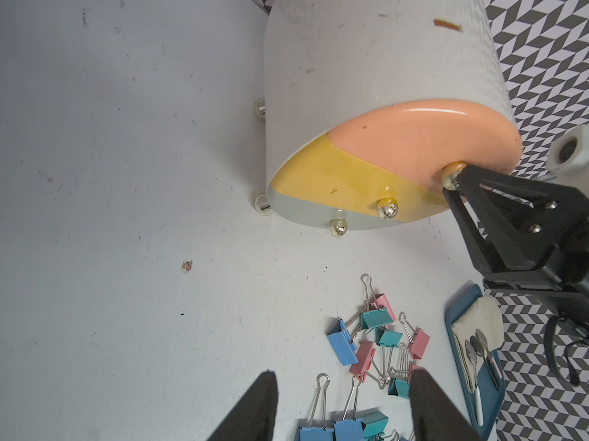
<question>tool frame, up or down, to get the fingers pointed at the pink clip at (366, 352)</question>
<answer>Down</answer>
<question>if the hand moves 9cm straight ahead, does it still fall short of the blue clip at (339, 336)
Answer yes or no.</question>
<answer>Yes</answer>
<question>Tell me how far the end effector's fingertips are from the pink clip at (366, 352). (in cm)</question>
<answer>30.9cm</answer>
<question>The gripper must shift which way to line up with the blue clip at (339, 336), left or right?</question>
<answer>Right</answer>
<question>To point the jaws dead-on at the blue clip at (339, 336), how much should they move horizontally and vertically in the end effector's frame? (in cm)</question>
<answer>1.2cm to the right; 18.1cm down</answer>
